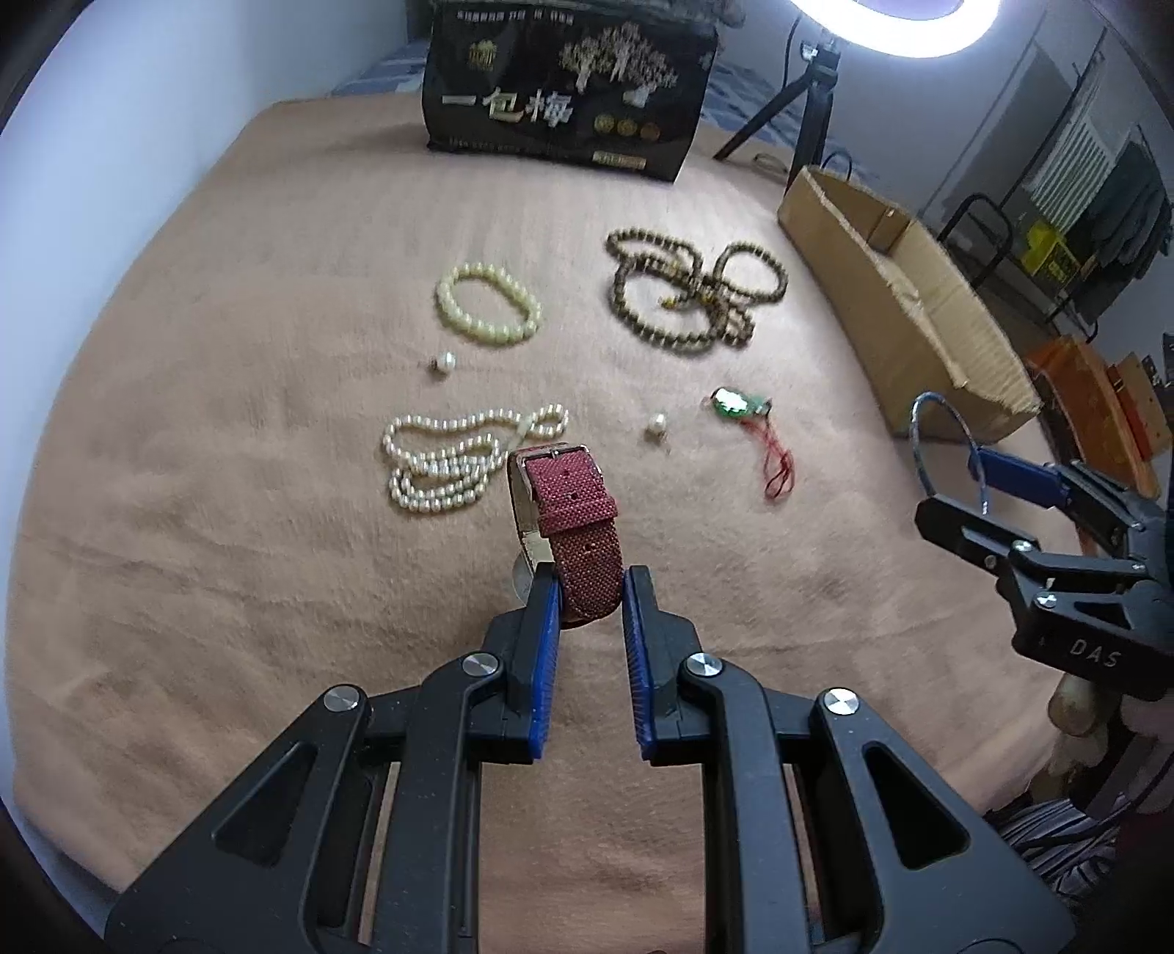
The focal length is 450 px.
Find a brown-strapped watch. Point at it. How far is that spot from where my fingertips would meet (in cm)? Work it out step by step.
Where the fingertips would meet: pixel (587, 581), depth: about 13.1 cm
Brown-strapped watch: pixel (564, 508), depth: about 11.5 cm
Forward = object depth - fingertip depth = 11.5 - 13.1 = -1.6 cm
Right of the fingertips: about -0.6 cm
Down from the fingertips: about -2.3 cm
Distance = sqrt(forward^2 + right^2 + down^2) = sqrt((-1.6)^2 + (-0.6)^2 + (-2.3)^2) = 2.9 cm
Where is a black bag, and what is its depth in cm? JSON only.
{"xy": [596, 84], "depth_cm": 27.8}
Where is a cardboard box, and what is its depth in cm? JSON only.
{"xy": [915, 323], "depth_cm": 21.4}
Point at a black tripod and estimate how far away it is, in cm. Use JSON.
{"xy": [813, 120], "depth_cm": 30.2}
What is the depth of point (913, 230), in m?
0.346
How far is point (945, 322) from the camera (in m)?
0.327
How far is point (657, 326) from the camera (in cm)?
25.2
